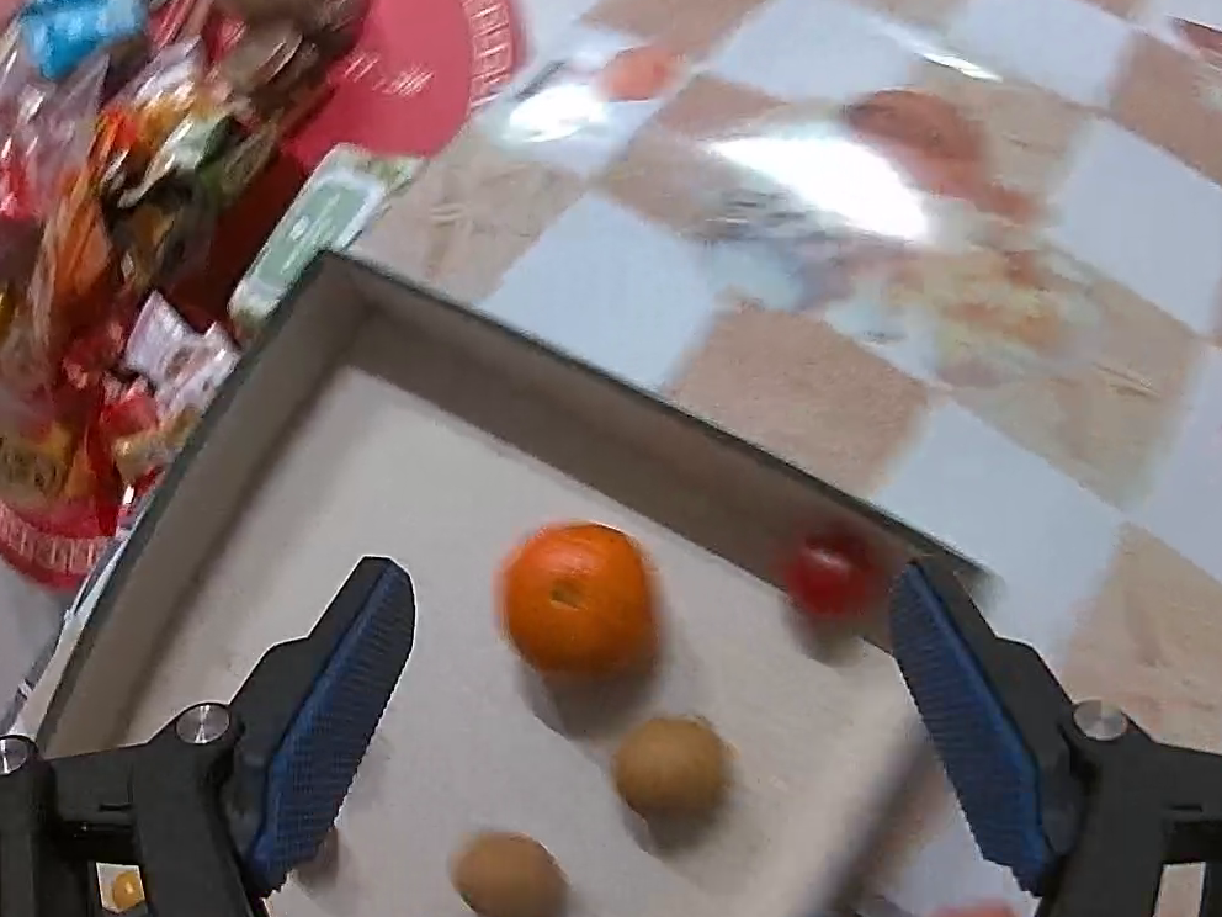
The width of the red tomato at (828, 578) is 2 cm.
